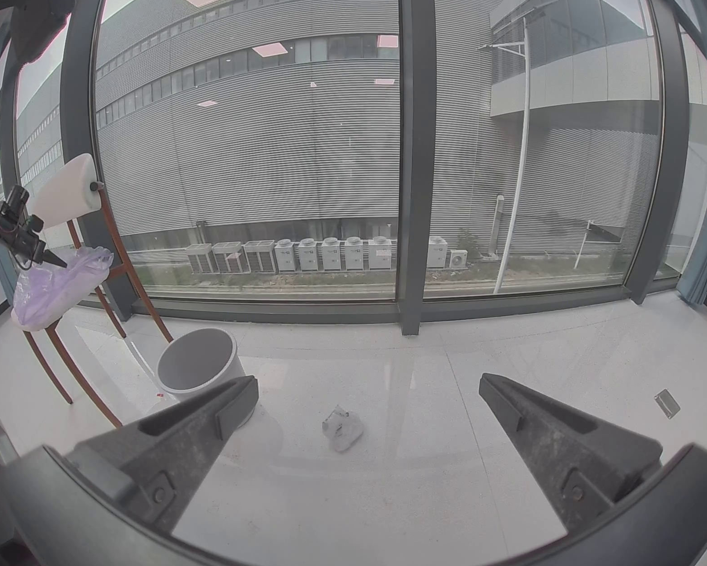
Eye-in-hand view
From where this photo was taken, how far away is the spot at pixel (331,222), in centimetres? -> I'd say 83.9 centimetres.
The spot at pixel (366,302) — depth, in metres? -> 0.993 metres, roughly.
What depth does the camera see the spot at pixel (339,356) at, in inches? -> About 32.4 inches from the camera.
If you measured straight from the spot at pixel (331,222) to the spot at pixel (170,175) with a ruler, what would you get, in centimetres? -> Best guess: 70.2 centimetres.
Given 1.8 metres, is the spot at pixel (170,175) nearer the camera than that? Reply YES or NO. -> YES.
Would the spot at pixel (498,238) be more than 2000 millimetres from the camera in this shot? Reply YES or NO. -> NO.
